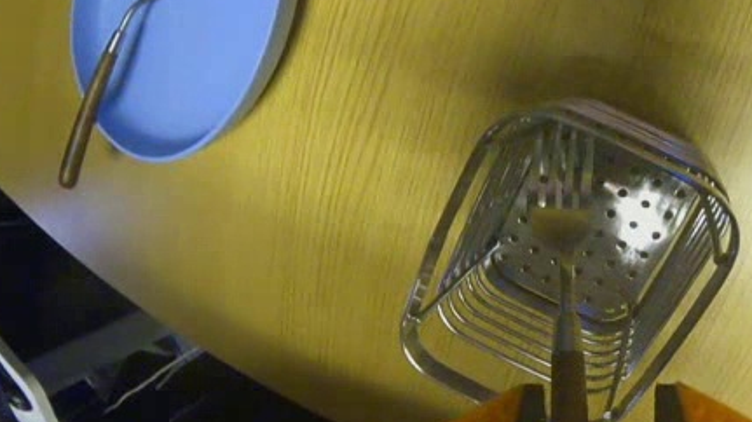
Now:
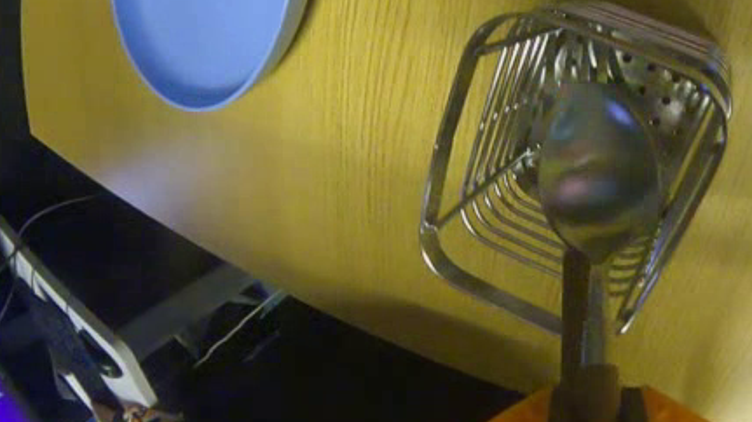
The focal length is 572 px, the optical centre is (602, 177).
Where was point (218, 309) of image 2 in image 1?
[130, 357]
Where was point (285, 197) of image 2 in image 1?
[227, 260]
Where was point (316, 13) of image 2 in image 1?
[288, 71]
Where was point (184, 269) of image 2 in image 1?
[97, 310]
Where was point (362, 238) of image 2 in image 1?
[306, 311]
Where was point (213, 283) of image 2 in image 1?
[126, 330]
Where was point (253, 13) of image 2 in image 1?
[219, 61]
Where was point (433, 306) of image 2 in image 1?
[375, 387]
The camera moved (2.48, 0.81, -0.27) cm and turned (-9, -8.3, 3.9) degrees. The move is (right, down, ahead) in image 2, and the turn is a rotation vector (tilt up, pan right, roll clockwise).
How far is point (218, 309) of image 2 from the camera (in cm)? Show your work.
Same point in image 1: (130, 357)
Lens distortion: too large to triangulate
Depth ~ 123.1 cm
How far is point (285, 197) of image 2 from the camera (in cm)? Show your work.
Same point in image 1: (227, 260)
Lens distortion: too large to triangulate
Depth ~ 33.2 cm
